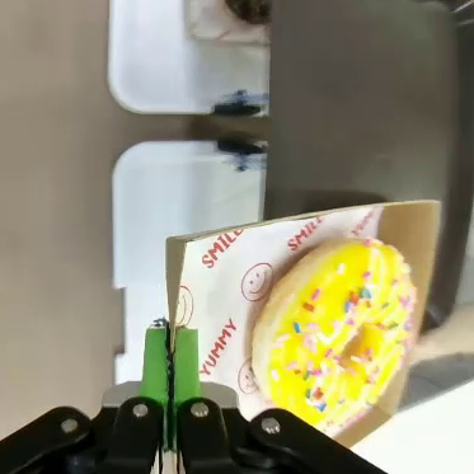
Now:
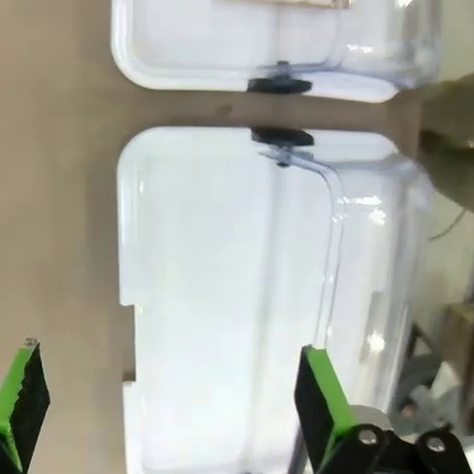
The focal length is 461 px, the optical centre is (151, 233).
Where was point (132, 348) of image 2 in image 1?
[122, 327]
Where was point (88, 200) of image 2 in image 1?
[86, 202]
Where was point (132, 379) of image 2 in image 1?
[123, 352]
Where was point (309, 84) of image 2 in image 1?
[258, 108]
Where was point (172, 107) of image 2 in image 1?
[153, 126]
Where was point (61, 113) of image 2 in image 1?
[65, 132]
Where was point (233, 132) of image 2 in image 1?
[202, 146]
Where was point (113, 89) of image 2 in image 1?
[107, 112]
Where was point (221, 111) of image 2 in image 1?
[193, 129]
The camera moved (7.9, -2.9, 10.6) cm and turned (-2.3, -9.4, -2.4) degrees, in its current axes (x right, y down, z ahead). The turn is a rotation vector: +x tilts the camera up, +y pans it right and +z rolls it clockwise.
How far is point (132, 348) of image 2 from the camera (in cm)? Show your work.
In image 1: (122, 327)
Lens distortion: small
Corrected for the turn = (122, 327) rotated by (2.3, 9.4, 2.4) degrees = (194, 308)
Parallax in x = 194 - 132 = 62 px
Pixels from centre = 194 - 151 = 43 px
Depth = (focal length * move right - pixels from centre * move ahead) / parallax = (461 * 7.9 - 43 * 10.6) / 62 = (3641.9 - 455.8) / 62 = 3186.1 / 62 = 51.4 cm
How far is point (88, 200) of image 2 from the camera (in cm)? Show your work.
In image 1: (86, 202)
Lens distortion: small
Corrected for the turn = (86, 202) rotated by (2.3, 9.4, 2.4) degrees = (164, 183)
Parallax in x = 164 - 88 = 76 px
Pixels from centre = 164 - 151 = 13 px
Depth = (focal length * move right - pixels from centre * move ahead) / parallax = (461 * 7.9 - 13 * 10.6) / 76 = (3641.9 - 137.8) / 76 = 3504.1 / 76 = 46.1 cm
